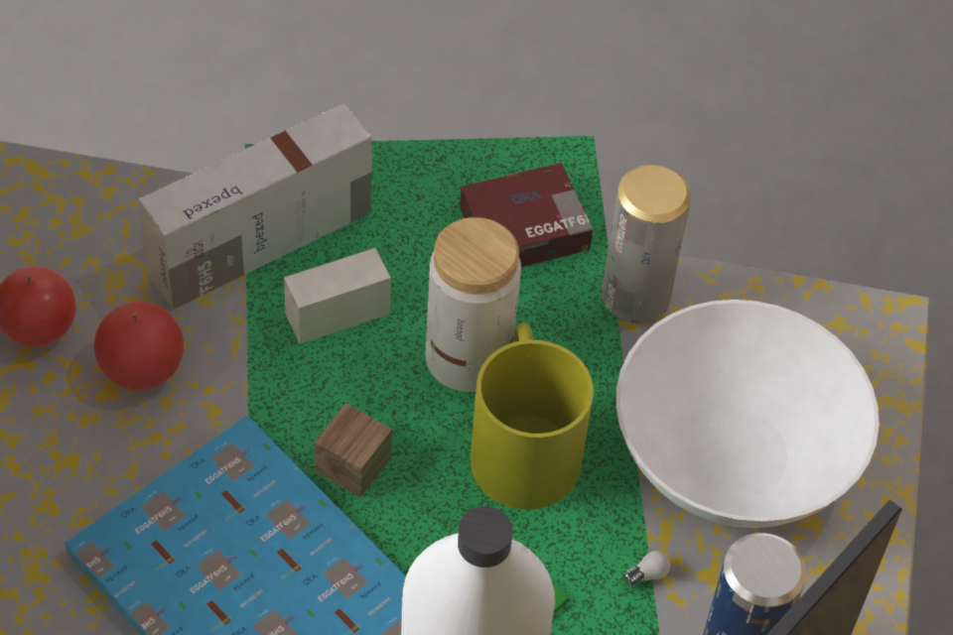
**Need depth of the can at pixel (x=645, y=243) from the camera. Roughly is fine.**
5 ft.

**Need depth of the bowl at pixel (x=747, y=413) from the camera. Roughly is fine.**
5 ft.

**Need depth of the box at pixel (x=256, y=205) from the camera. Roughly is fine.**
5 ft.

